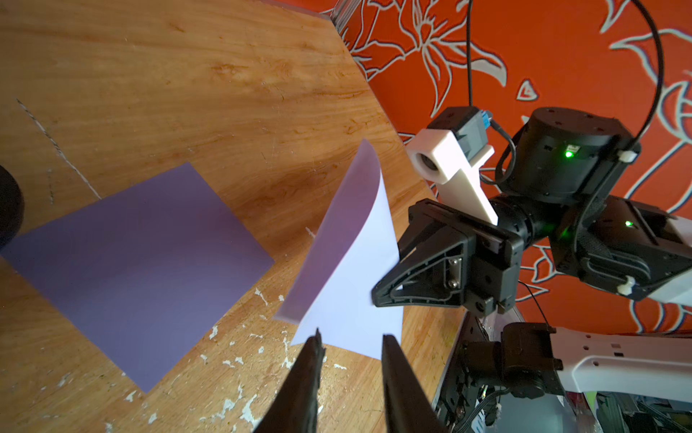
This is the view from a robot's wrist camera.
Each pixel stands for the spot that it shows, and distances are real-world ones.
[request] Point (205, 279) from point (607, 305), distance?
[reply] 79.9 centimeters
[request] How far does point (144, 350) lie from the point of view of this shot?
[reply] 19.8 centimeters
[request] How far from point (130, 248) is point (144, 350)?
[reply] 8.3 centimeters
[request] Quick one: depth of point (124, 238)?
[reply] 21.7 centimeters
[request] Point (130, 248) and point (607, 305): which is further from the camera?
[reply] point (607, 305)
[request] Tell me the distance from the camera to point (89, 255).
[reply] 19.9 centimeters
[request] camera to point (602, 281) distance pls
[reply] 22.5 centimeters
